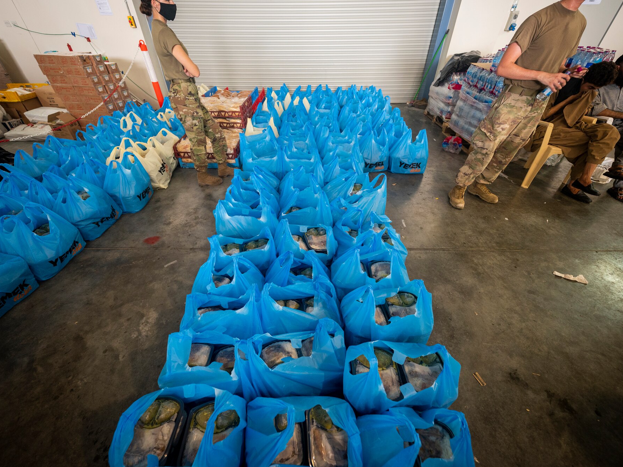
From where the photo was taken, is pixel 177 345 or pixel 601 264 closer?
pixel 177 345

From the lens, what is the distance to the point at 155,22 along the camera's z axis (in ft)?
8.06

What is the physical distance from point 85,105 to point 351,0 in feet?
18.5

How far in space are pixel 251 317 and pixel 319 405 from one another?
0.50m

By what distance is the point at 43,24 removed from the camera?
5.18 m

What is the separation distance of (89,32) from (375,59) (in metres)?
6.02

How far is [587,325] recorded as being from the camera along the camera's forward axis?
1862 mm

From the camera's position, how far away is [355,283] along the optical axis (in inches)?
58.9

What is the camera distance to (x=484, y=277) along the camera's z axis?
2.18m

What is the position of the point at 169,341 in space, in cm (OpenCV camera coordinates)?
(-60, 45, 109)

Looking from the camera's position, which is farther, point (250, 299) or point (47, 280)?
point (47, 280)

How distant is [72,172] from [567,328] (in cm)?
445

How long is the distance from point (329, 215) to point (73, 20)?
713 cm

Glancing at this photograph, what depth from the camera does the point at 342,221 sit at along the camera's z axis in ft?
6.28

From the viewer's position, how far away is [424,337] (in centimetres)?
131

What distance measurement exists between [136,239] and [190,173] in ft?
4.70

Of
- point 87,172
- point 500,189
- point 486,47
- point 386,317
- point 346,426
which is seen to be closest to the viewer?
point 346,426

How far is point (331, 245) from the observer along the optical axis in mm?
1688

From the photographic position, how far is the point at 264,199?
76.8 inches

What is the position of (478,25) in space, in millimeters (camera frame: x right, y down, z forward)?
(3314, -4140, 5172)

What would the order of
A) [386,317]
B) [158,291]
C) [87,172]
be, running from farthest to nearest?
[87,172] > [158,291] > [386,317]

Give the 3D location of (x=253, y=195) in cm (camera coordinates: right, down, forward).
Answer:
(-48, -31, 214)

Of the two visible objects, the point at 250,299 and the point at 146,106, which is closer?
the point at 250,299
